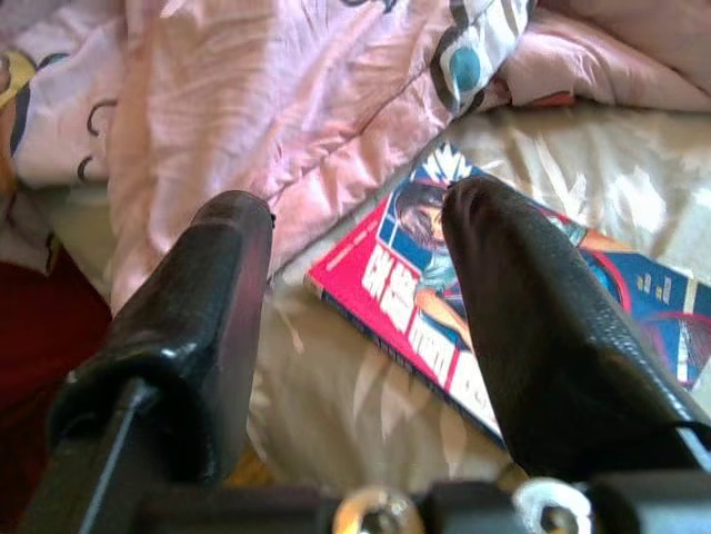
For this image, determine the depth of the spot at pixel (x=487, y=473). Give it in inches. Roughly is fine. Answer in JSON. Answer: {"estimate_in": 9}
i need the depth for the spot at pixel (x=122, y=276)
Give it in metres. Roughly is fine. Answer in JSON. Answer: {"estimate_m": 0.31}
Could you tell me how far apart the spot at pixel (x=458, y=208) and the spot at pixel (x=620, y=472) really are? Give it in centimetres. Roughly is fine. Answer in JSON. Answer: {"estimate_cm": 5}
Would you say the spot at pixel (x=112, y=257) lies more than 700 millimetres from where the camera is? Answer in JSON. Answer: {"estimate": false}
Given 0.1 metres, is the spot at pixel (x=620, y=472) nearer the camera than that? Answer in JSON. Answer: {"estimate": true}
